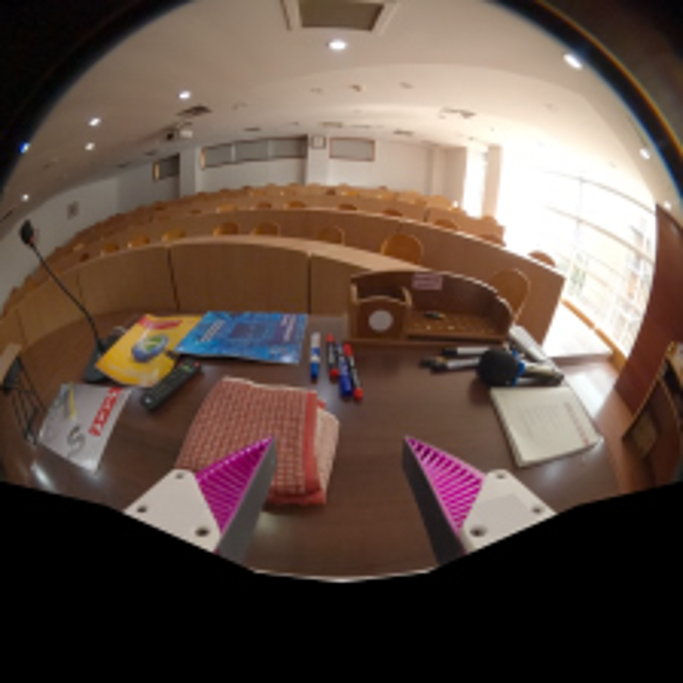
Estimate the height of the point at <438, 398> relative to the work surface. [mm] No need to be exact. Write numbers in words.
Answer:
zero millimetres
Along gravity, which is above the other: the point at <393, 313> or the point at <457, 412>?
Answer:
the point at <393, 313>
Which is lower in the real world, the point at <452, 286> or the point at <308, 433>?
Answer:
the point at <308, 433>
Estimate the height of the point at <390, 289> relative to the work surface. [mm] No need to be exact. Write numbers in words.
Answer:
eighty-eight millimetres
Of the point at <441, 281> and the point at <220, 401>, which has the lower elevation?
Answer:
the point at <220, 401>
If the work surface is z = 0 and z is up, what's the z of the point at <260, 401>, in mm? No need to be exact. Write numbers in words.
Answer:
thirty-six millimetres
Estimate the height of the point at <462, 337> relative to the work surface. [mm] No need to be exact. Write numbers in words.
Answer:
twenty-two millimetres
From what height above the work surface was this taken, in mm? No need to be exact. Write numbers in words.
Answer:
three hundred twenty-nine millimetres
